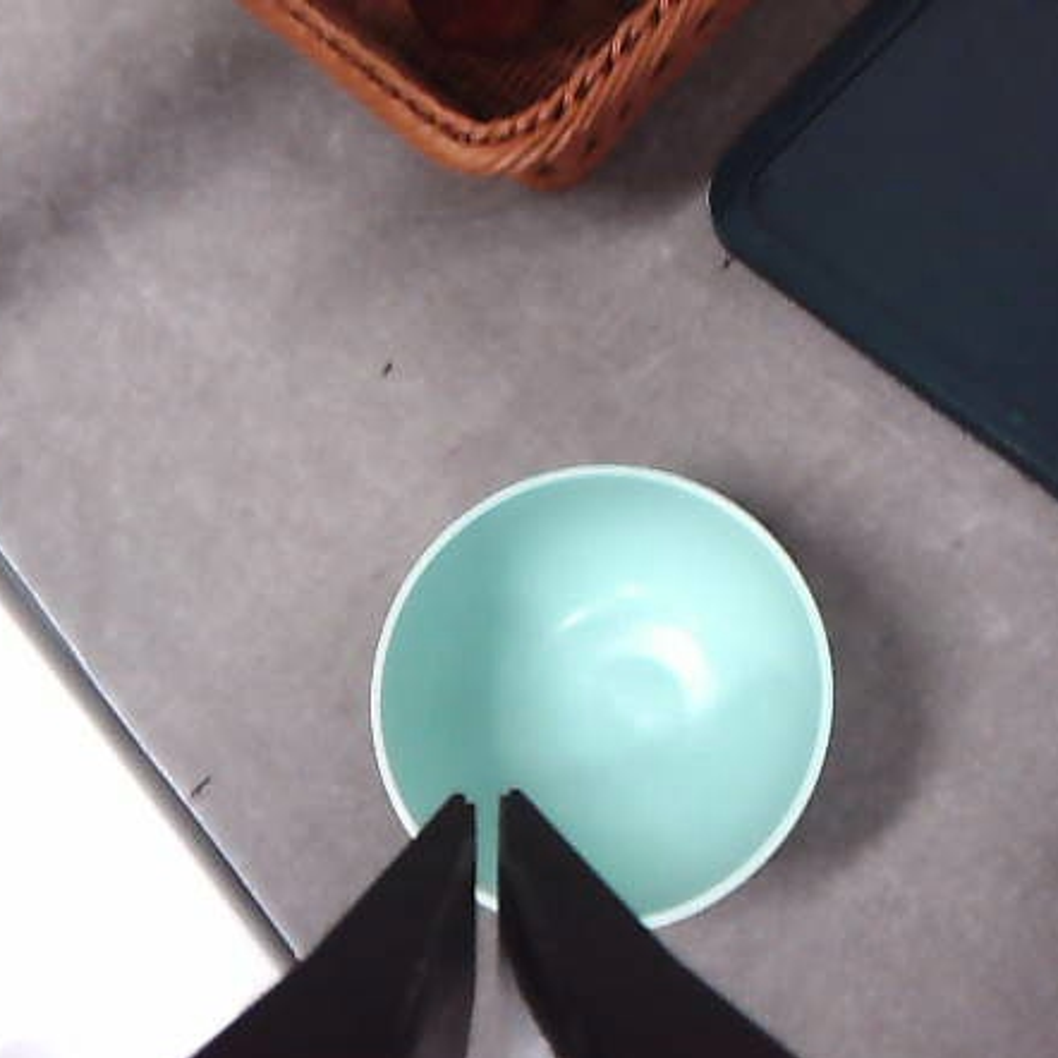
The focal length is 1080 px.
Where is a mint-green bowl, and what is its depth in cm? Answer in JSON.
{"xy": [602, 647], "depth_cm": 33.5}
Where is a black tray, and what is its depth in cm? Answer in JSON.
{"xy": [984, 190], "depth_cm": 33.5}
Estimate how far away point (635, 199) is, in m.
0.38
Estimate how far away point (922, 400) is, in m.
0.33
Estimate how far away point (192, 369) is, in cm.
41.3
